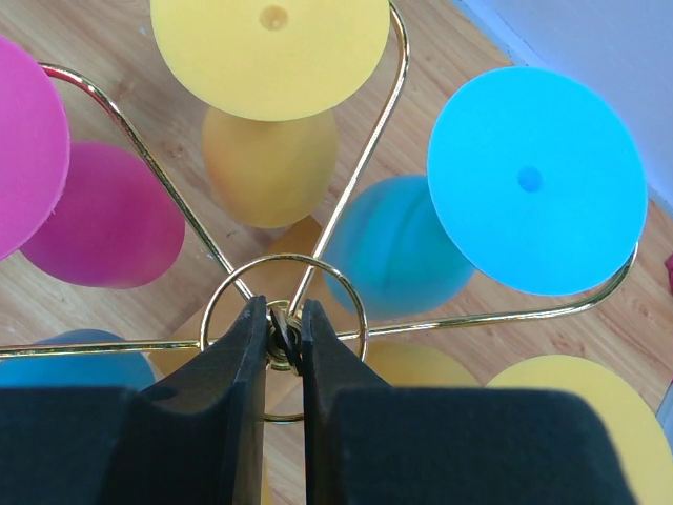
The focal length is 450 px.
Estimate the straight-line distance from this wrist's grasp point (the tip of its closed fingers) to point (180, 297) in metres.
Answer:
0.354

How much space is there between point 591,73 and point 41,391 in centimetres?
75.6

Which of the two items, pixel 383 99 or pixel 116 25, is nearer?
pixel 116 25

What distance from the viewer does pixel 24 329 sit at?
1.372 ft

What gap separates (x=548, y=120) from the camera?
149mm

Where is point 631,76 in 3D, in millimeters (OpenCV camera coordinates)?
(385, -231, 611)

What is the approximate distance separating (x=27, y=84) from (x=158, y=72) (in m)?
0.421

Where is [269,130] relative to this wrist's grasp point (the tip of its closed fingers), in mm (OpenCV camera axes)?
(-15, -74, 57)

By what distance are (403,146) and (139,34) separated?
0.340 meters

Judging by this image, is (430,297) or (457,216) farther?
(430,297)

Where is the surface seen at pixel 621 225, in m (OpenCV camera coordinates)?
(0.089, -0.008, 0.147)

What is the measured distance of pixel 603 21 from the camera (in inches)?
22.84

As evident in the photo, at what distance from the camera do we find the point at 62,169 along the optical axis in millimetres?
124

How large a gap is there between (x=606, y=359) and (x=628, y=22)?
42.4cm

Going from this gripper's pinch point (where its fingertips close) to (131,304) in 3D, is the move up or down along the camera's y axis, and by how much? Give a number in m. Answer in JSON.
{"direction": "down", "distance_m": 0.035}

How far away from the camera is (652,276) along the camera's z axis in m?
0.671

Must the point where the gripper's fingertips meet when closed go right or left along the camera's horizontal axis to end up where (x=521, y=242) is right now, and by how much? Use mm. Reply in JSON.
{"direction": "right", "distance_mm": 73}

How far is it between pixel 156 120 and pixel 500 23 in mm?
500

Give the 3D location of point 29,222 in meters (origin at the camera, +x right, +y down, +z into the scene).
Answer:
(-0.087, -0.009, 0.122)

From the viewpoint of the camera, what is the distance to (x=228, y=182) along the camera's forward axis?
0.767 ft

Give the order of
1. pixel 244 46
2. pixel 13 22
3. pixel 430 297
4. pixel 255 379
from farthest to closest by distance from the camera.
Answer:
1. pixel 13 22
2. pixel 430 297
3. pixel 244 46
4. pixel 255 379

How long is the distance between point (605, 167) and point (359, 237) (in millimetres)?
107

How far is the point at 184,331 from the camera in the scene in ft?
1.508

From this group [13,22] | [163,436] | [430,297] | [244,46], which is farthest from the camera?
[13,22]

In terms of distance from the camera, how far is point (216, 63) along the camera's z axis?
13.4 cm

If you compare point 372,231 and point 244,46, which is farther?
point 372,231

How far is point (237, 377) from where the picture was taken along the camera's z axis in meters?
0.081
